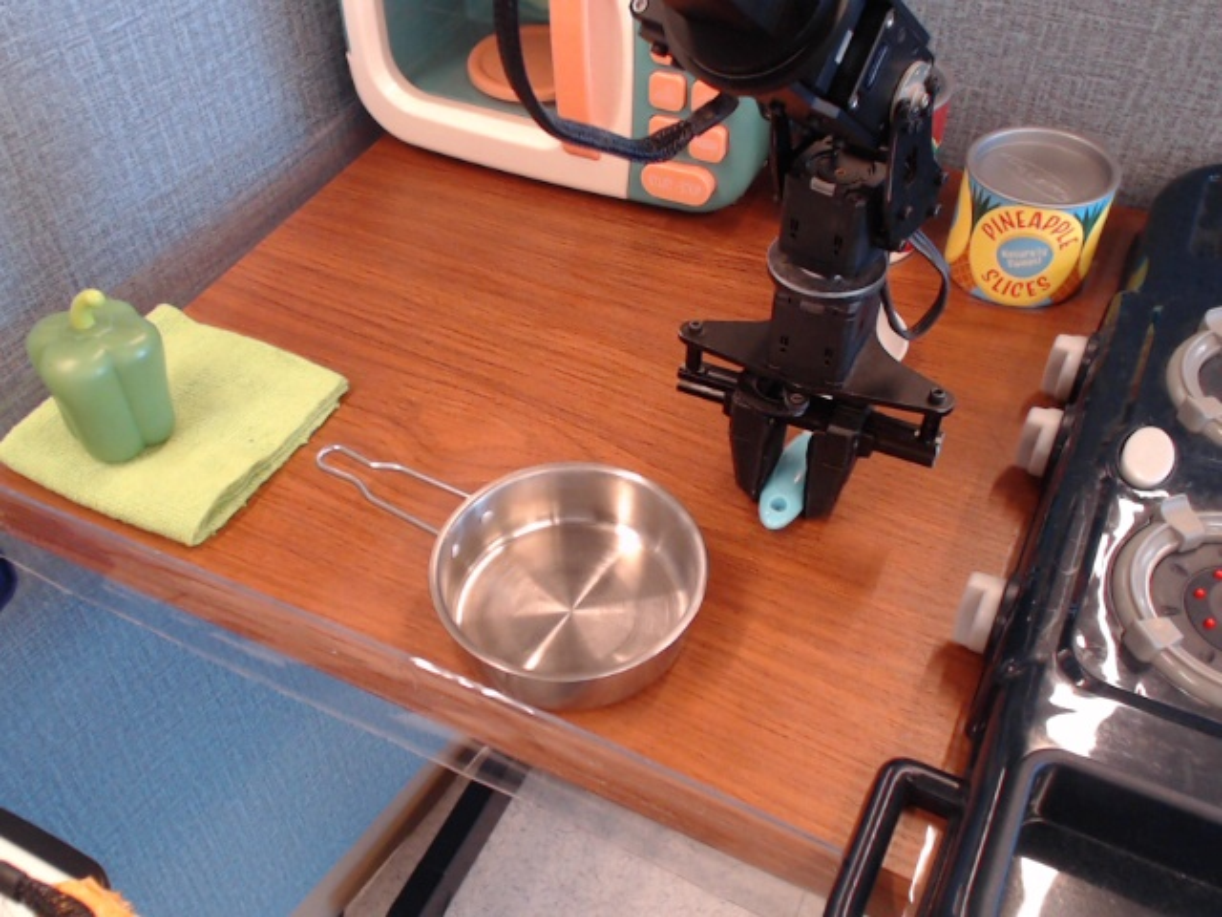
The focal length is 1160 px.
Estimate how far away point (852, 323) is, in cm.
38.6
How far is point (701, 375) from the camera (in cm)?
44.0
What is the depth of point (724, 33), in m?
0.244
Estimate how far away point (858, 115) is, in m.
0.307
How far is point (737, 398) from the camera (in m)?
0.427
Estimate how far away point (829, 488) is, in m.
0.435
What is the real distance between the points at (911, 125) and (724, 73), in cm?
8.6
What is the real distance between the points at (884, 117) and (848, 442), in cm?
13.0
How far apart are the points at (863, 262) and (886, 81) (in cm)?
7.3
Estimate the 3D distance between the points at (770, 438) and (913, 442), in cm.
6.0
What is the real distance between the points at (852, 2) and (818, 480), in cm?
20.9
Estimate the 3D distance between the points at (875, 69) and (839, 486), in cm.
17.2
